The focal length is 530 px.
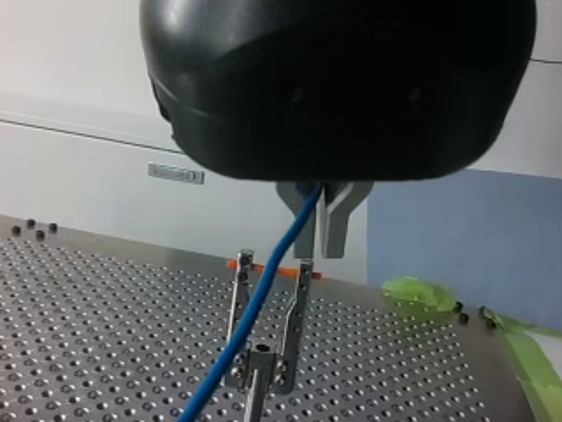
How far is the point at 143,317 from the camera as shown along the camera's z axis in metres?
0.487

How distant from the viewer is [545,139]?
119.8cm

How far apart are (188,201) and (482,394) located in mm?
783

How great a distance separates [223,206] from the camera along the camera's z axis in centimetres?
111.5

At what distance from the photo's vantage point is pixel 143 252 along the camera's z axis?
0.632 meters

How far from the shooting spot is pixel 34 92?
1.352m

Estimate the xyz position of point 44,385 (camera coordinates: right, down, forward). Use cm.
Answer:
(-16.8, 12.4, 37.5)

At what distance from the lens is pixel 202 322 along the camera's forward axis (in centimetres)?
49.4

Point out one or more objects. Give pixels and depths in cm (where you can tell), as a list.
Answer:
- blue cable (248, 319)
- clip post (264, 357): 23.2 cm

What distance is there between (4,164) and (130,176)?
0.924ft

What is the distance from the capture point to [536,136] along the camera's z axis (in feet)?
3.933

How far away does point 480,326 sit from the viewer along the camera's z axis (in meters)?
0.585

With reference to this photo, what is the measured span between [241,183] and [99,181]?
12.09 inches

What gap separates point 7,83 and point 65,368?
3.860 feet

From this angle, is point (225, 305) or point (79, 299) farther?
point (225, 305)

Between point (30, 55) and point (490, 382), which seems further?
point (30, 55)

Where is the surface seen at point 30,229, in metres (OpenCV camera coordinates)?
(-0.303, 0.022, 0.646)

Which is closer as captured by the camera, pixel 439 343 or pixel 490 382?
pixel 490 382
